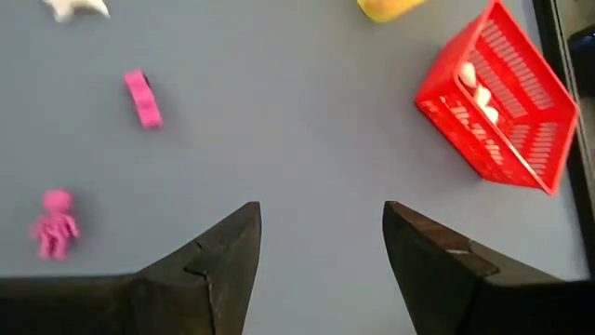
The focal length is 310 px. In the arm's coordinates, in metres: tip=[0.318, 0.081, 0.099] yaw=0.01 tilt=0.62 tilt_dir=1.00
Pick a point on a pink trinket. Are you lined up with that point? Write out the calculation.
Pink trinket: at (135, 79)
Spot straight below the gripper: (254, 216)
Offset right in the image ≈ -0.077 m
Offset up in the image ≈ 0.079 m
Image right, in the arm's axes = (cos(yaw), sin(yaw)) = (cos(0.01), sin(0.01)) = (1.000, 0.010)
Image up, in the arm's axes = (-sin(yaw), cos(yaw)) = (-0.010, 1.000)
Move = offset right × image right + offset up × image up = -0.077 × (1.000, 0.010) + 0.079 × (-0.010, 1.000) = (-0.078, 0.078) m
Goal = tip + move = (0.318, 0.081) + (-0.078, 0.078) = (0.240, 0.159) m
Distance to move = √((-0.078)² + 0.078²) = 0.110 m
Lined up (within 0.02 m)? 0.110 ≥ 0.02, so no
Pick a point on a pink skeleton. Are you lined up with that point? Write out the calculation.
Pink skeleton: at (54, 229)
Spot straight below the gripper: (254, 216)
Offset right in the image ≈ -0.108 m
Offset up in the image ≈ -0.007 m
Image right, in the arm's axes = (cos(yaw), sin(yaw)) = (cos(0.01), sin(0.01)) = (1.000, 0.010)
Image up, in the arm's axes = (-sin(yaw), cos(yaw)) = (-0.010, 1.000)
Move = offset right × image right + offset up × image up = -0.108 × (1.000, 0.010) + (-0.007) × (-0.010, 1.000) = (-0.108, -0.008) m
Goal = tip + move = (0.318, 0.081) + (-0.108, -0.008) = (0.210, 0.073) m
Distance to move = √((-0.108)² + (-0.008)²) = 0.108 m
Lined up (within 0.02 m)? 0.108 ≥ 0.02, so no
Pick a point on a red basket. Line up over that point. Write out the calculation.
Red basket: at (511, 77)
Spot straight below the gripper: (254, 216)
Offset right in the image ≈ 0.261 m
Offset up in the image ≈ 0.140 m
Image right, in the arm's axes = (cos(yaw), sin(yaw)) = (cos(0.01), sin(0.01)) = (1.000, 0.010)
Image up, in the arm's axes = (-sin(yaw), cos(yaw)) = (-0.010, 1.000)
Move = offset right × image right + offset up × image up = 0.261 × (1.000, 0.010) + 0.140 × (-0.010, 1.000) = (0.260, 0.143) m
Goal = tip + move = (0.318, 0.081) + (0.260, 0.143) = (0.578, 0.224) m
Distance to move = √(0.260² + 0.143²) = 0.297 m
Lined up to begin with (within 0.02 m)? 0.297 ≥ 0.02, so no
